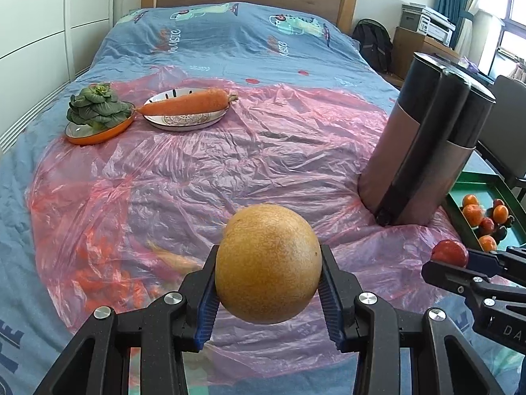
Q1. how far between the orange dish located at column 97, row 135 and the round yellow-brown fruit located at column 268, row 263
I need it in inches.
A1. around 18.2 in

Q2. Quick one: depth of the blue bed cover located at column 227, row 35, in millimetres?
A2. around 974 mm

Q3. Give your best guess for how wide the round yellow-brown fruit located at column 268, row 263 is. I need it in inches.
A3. around 1.6 in

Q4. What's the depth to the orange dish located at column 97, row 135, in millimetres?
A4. around 379 mm

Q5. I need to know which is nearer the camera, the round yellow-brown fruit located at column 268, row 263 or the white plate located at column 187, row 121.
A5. the round yellow-brown fruit

